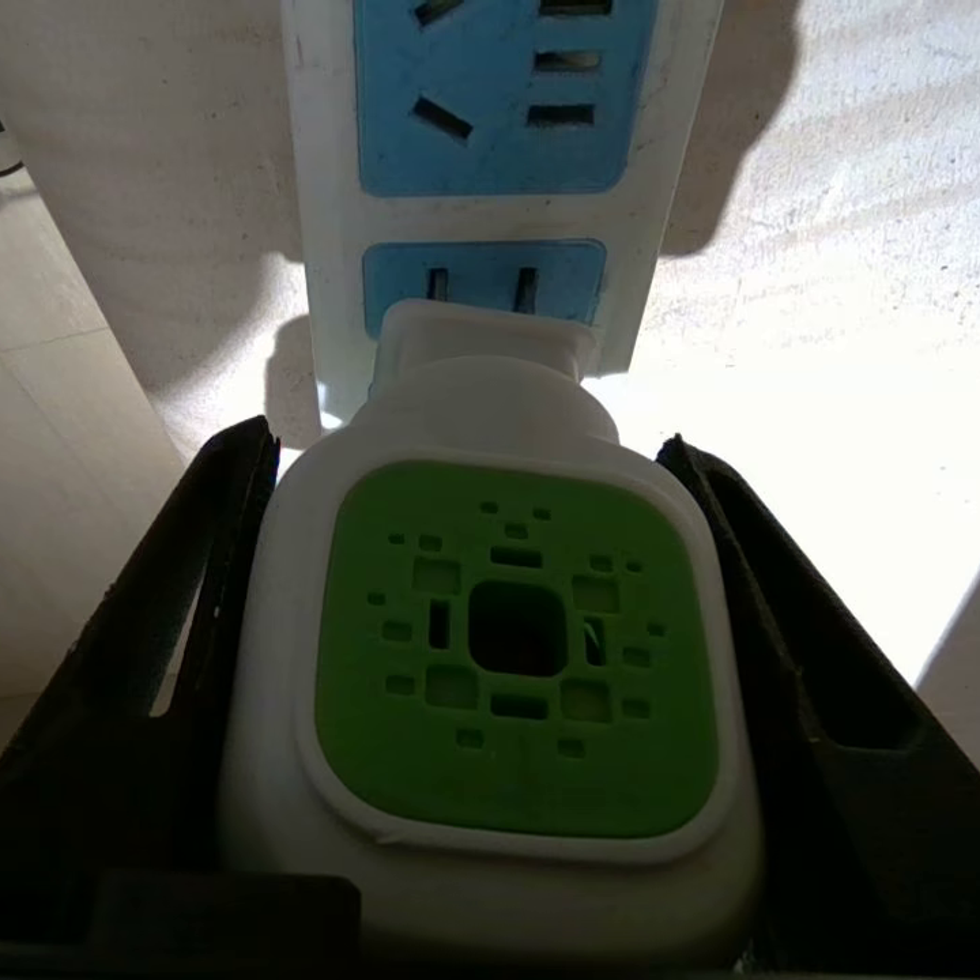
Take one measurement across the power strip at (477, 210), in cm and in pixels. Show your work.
Physical span ~ 5.3 cm
Edges: (298, 210), (670, 210)
Apparent span = 670 - 298 = 372 px
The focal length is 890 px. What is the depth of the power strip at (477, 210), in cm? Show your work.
Depth = focal length * physical span / apparent span = 890 * 5.3 / 372 = 12.7 cm
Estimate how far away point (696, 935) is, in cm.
7.4
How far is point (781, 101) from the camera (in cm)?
14.6
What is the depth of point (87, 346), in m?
1.196
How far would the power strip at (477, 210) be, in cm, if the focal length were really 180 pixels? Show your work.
Depth = focal length * physical span / apparent span = 180 * 5.3 / 372 = 2.6 cm
